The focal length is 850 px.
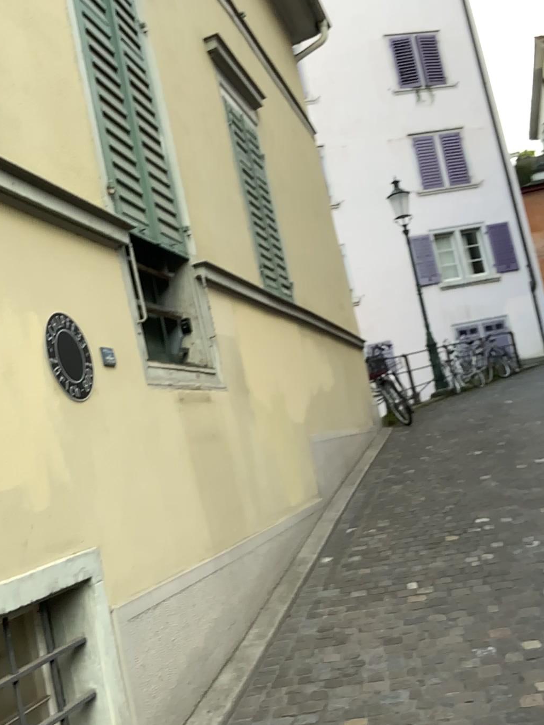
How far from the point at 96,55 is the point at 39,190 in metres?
1.41

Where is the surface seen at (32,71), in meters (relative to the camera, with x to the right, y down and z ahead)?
(-1.00, -1.22, 3.56)

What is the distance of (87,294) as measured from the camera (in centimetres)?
355

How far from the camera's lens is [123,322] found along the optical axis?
12.6ft

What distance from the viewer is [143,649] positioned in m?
3.20

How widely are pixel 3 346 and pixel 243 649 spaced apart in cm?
203

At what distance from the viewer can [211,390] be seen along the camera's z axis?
15.4 feet

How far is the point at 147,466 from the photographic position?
3682 mm

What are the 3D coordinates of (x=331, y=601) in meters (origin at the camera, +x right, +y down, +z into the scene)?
(0.32, 1.28, 4.55)

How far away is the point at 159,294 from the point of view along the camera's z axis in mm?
4686

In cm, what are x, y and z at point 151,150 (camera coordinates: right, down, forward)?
(-70, -124, 498)

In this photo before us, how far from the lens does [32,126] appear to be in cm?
342

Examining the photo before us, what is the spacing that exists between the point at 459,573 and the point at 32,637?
248cm

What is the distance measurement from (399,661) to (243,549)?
4.05 feet

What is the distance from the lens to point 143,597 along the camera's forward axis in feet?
10.9

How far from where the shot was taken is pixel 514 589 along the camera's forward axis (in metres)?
4.16
